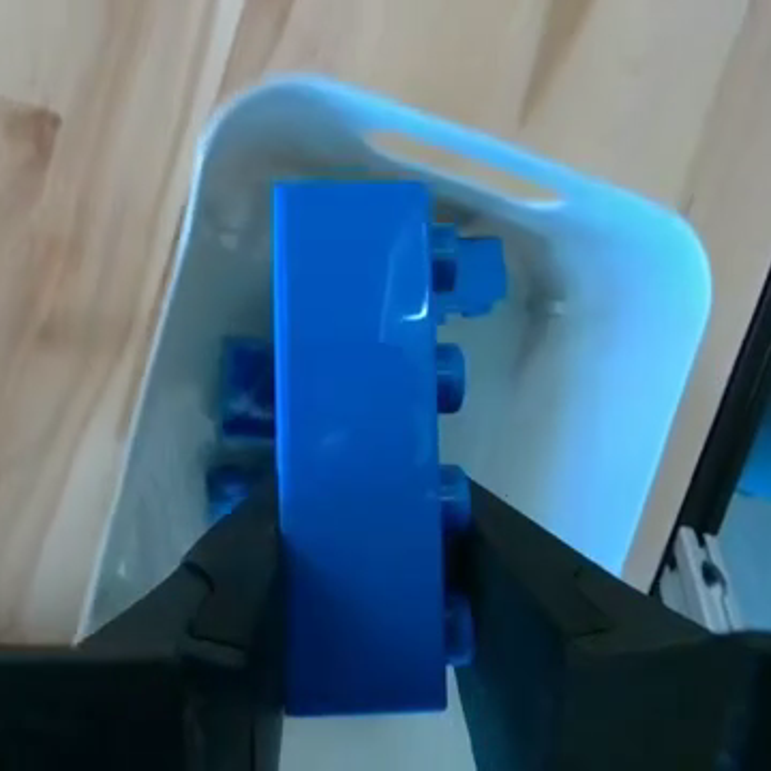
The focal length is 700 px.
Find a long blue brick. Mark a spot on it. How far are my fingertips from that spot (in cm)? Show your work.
Where the fingertips would meet: at (369, 513), depth ≈ 11.0 cm
Long blue brick: at (352, 429), depth ≈ 8.5 cm
Ahead = object depth - fingertip depth = 8.5 - 11.0 = -2.5 cm
Right of the fingertips ≈ -0.4 cm
Down from the fingertips ≈ -1.4 cm
Total distance = sqrt(ahead^2 + right^2 + down^2) = sqrt((-2.5)^2 + (-0.4)^2 + (-1.4)^2) = 2.9 cm
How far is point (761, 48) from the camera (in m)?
0.270
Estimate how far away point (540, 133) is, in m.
0.261
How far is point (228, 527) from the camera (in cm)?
8.5
